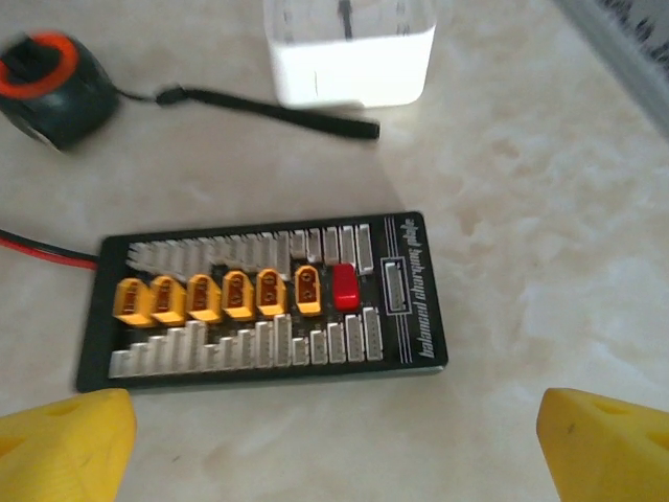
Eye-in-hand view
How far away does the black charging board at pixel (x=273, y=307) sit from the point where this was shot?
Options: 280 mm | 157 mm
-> 157 mm
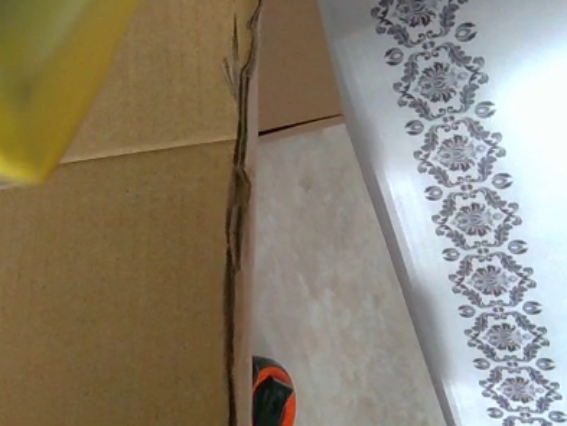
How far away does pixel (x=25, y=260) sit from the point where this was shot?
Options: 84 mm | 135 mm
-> 135 mm
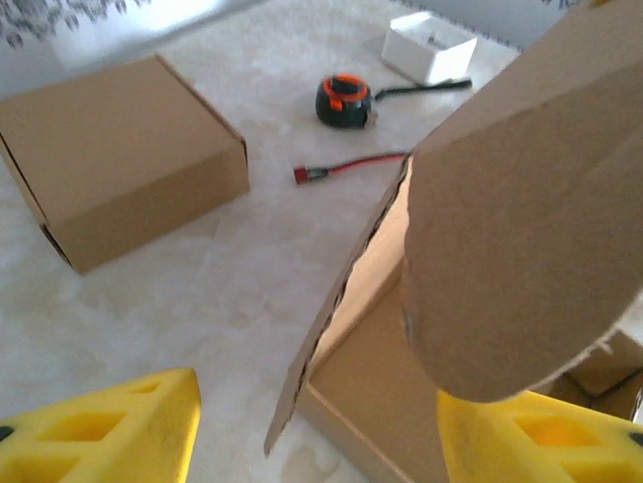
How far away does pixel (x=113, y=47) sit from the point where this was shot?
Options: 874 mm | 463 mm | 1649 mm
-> 463 mm
